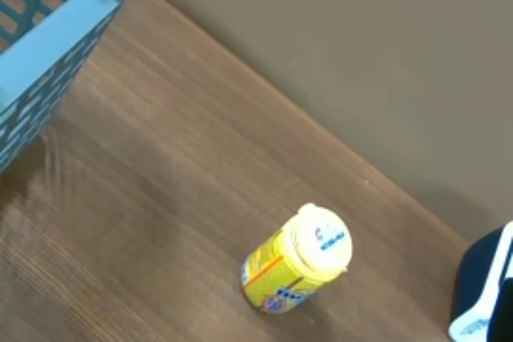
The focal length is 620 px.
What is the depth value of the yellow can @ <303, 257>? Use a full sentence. The camera is separated from the yellow can @ <303, 257> by 0.471 metres.
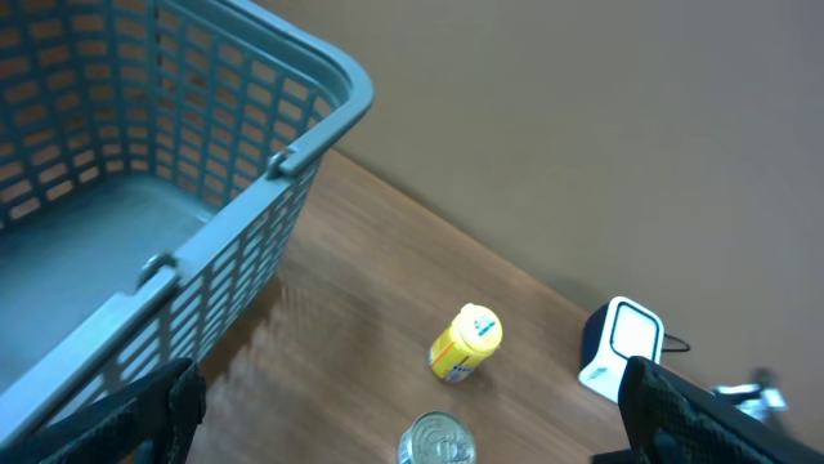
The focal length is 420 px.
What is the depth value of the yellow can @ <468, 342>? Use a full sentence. The camera is separated from the yellow can @ <468, 342> by 0.451 metres.
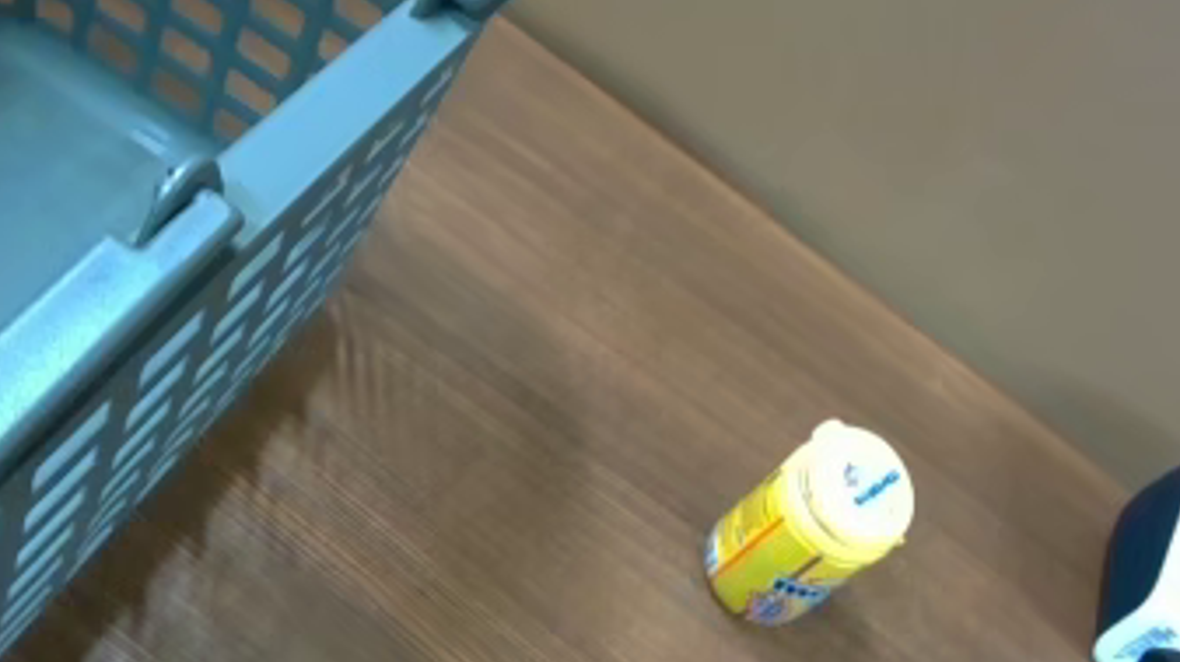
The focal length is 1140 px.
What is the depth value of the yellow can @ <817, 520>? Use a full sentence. The camera is separated from the yellow can @ <817, 520> by 0.467 metres.
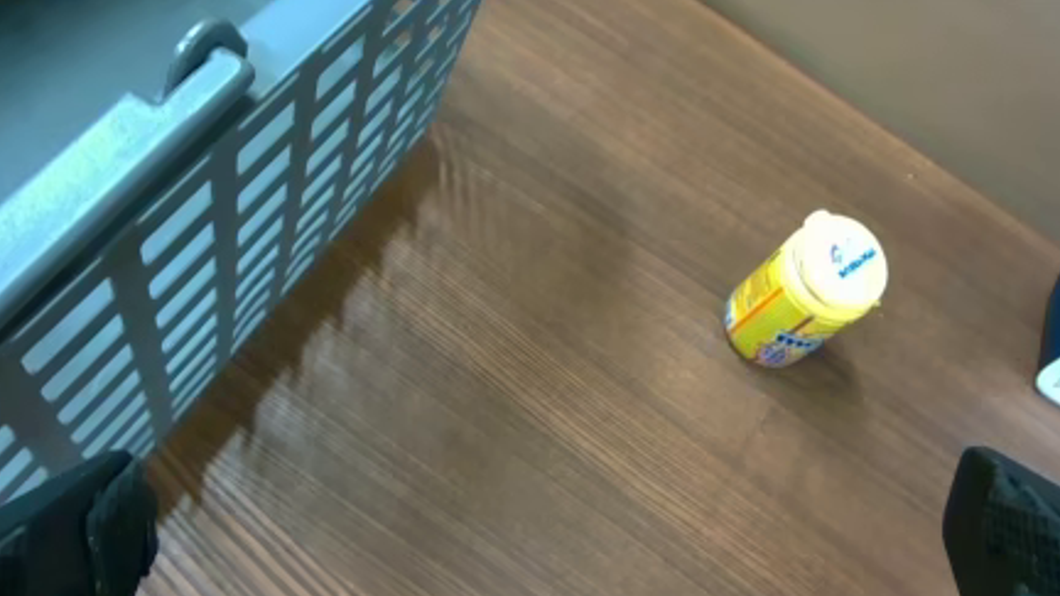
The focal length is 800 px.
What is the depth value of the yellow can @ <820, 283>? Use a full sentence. The camera is separated from the yellow can @ <820, 283> by 0.413 metres.
